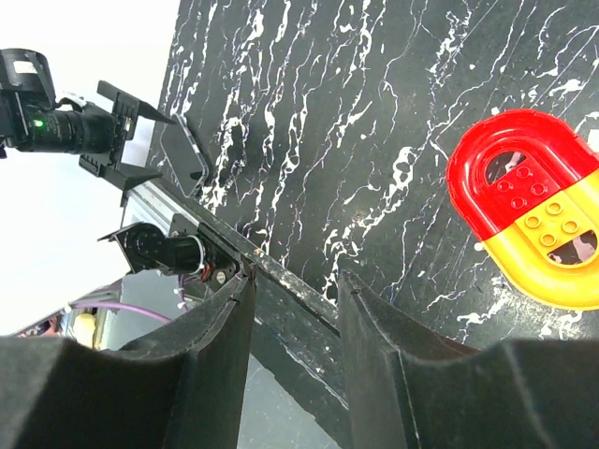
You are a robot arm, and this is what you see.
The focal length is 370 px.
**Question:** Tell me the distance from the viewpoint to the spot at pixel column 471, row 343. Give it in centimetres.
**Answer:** 34.1 cm

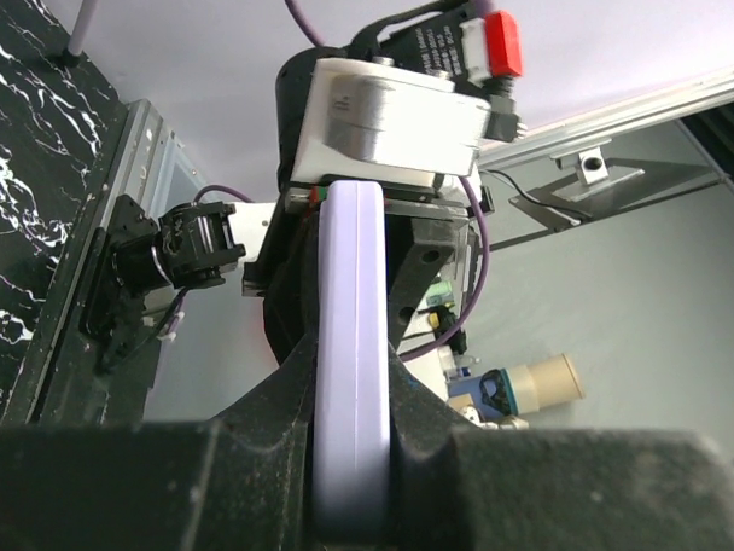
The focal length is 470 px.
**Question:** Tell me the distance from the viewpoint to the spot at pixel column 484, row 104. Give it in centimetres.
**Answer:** 13.9 cm

